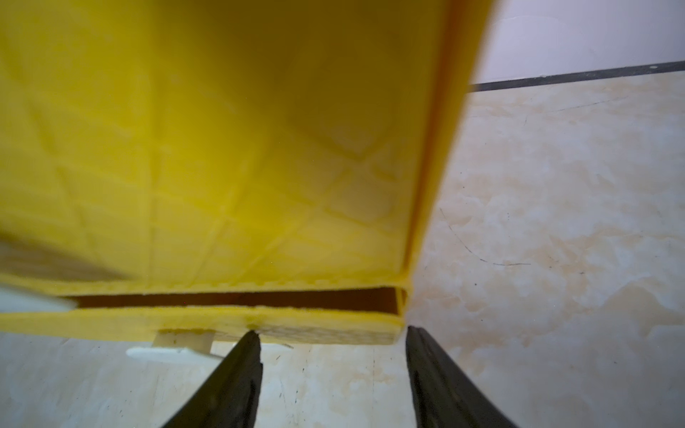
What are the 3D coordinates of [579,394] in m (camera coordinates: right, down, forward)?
(0.158, 0.113, 0.154)

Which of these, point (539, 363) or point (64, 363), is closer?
point (539, 363)

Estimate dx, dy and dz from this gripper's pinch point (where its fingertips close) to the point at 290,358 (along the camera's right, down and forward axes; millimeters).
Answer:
(-36, 64, 98)

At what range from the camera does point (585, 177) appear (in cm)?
22.5

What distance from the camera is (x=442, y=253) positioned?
21.6 centimetres

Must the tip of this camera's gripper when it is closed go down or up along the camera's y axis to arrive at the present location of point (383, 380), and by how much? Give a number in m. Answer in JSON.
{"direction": "down", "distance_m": 0.069}

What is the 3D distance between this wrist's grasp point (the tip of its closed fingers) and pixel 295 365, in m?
0.12

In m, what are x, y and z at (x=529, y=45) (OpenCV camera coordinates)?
(0.250, -0.191, 0.305)

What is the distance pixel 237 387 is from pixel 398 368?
0.14 meters

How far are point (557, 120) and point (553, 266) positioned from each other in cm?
16.7

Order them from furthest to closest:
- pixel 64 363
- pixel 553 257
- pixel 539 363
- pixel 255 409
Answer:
pixel 64 363 → pixel 553 257 → pixel 539 363 → pixel 255 409

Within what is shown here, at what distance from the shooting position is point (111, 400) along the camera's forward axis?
207mm

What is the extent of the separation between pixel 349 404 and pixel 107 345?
0.24 meters

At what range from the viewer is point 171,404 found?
0.20 m

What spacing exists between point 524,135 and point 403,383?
0.866 ft

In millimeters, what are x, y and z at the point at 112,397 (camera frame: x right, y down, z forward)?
(-193, 156, 209)

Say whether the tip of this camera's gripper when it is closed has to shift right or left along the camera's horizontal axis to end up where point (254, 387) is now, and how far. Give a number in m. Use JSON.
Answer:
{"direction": "left", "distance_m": 0.030}

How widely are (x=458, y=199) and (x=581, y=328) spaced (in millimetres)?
123

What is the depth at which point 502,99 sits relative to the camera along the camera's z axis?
0.29m

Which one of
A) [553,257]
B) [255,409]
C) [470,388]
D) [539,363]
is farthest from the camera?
[553,257]

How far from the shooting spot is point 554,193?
0.22 meters

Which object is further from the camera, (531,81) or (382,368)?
(531,81)

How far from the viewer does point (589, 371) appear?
15.8 centimetres

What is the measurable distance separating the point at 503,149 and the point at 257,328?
0.29 m

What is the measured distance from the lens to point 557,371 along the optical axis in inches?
6.36

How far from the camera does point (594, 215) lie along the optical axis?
20.7cm
